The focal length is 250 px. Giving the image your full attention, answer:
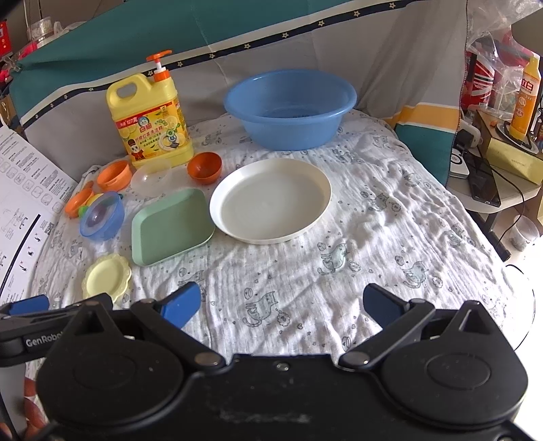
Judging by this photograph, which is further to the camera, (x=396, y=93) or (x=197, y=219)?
(x=396, y=93)

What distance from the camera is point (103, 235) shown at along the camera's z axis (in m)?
0.36

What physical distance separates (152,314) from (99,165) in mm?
780

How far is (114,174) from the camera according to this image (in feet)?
1.72

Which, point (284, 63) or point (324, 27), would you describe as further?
point (284, 63)

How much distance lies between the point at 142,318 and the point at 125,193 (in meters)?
0.51

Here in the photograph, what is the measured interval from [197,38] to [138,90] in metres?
0.20

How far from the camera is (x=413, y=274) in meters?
0.28

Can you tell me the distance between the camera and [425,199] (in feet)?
1.19

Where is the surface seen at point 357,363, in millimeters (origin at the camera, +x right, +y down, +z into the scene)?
(19, 35, 54)

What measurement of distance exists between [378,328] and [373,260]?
90 millimetres

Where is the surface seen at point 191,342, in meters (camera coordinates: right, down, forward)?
(-0.025, 0.033, 0.062)

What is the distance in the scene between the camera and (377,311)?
4.27 inches

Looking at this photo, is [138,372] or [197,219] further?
[197,219]

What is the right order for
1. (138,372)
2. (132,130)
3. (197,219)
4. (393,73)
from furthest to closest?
(393,73), (132,130), (197,219), (138,372)

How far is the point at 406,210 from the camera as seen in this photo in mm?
343

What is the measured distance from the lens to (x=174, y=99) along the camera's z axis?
16.97 inches

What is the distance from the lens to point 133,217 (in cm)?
41.7

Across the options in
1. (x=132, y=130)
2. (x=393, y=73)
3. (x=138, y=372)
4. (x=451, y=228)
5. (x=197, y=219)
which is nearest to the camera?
(x=138, y=372)

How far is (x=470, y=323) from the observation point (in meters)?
0.07

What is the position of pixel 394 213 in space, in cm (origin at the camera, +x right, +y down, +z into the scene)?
(16.6, -1.6, 34.4)

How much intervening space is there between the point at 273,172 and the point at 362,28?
0.43 m

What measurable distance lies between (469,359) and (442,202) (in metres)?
0.38
